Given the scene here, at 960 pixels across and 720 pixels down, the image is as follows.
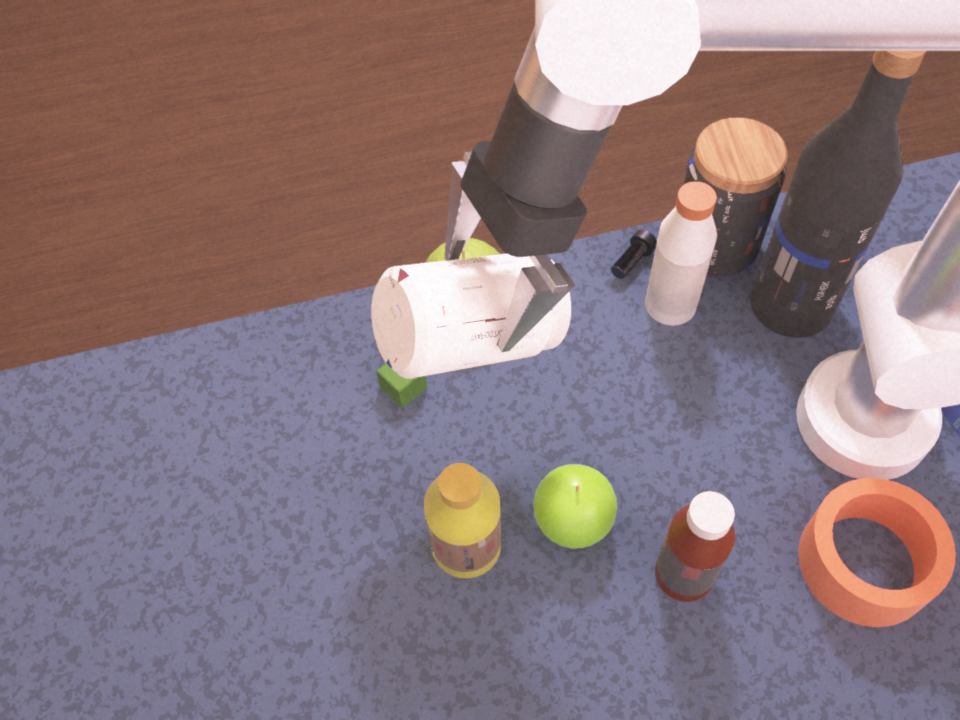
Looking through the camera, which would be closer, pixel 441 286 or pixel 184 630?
pixel 441 286

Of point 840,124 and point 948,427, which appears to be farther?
point 948,427

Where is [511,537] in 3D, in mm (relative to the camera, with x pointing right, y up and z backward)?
(25, -144, -788)

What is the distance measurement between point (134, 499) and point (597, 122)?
19.99 inches

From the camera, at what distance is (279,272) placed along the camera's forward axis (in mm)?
1867

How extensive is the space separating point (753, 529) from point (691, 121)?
56.19 inches

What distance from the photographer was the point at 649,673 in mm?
729

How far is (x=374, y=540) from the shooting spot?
2.590ft

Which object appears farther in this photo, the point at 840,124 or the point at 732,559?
the point at 732,559

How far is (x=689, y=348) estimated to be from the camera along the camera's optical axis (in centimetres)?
87.6

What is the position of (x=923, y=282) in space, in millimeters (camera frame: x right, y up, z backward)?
(291, 51, -640)

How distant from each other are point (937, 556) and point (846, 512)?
0.076 m

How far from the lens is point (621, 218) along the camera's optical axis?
1913 millimetres

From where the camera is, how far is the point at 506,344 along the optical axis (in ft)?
2.165

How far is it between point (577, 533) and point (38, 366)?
51.3 cm

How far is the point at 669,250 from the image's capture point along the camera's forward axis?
0.807 m

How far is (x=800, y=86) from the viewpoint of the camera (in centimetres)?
208.8
